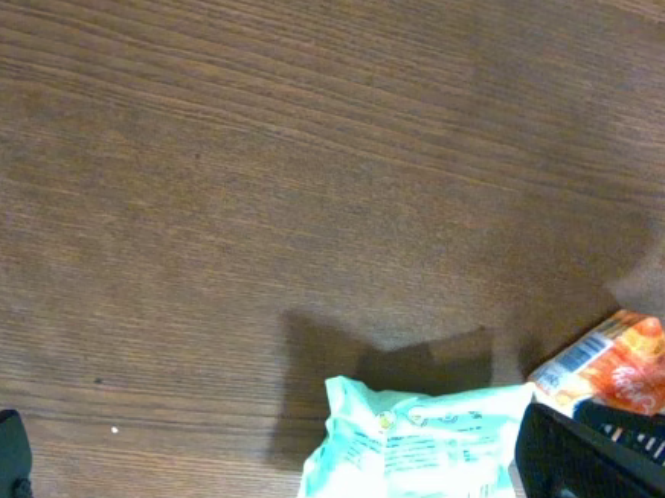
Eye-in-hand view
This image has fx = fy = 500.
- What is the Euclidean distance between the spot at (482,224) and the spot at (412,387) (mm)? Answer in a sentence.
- They're about 101mm apart.
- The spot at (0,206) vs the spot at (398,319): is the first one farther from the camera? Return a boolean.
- false
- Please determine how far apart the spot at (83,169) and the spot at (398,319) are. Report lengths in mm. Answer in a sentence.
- It's about 183mm.
